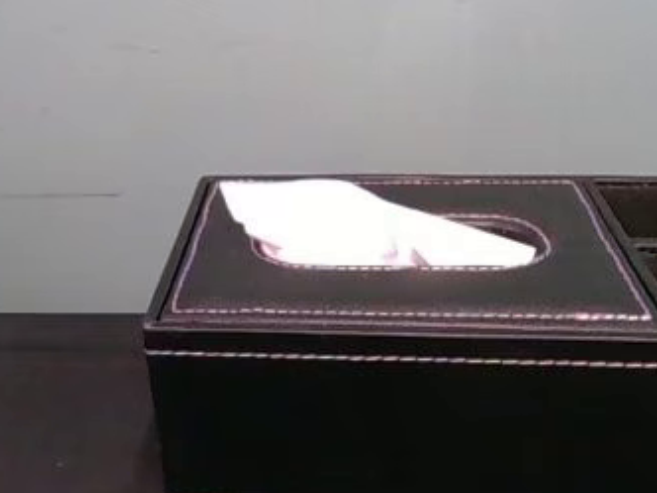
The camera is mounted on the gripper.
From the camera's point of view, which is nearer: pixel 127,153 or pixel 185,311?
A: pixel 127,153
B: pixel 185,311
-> B
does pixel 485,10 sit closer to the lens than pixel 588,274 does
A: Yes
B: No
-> B
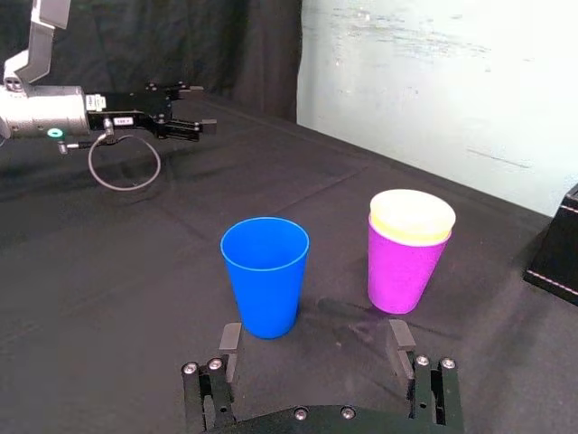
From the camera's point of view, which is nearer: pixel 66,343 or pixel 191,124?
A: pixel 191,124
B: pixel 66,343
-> B
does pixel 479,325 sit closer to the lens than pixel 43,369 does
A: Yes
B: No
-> B
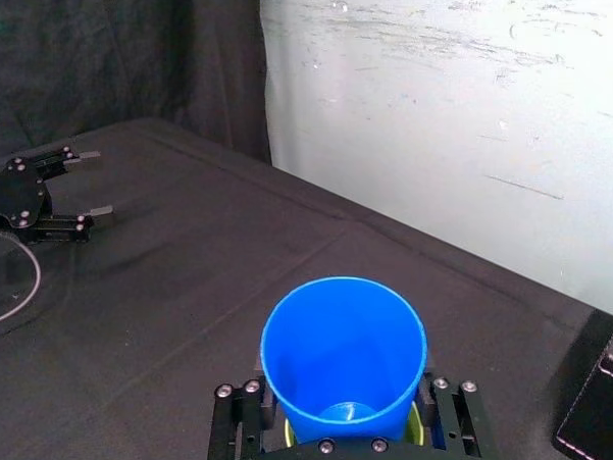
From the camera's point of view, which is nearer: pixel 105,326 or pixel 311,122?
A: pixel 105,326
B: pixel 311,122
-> A
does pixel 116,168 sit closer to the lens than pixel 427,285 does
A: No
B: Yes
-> A
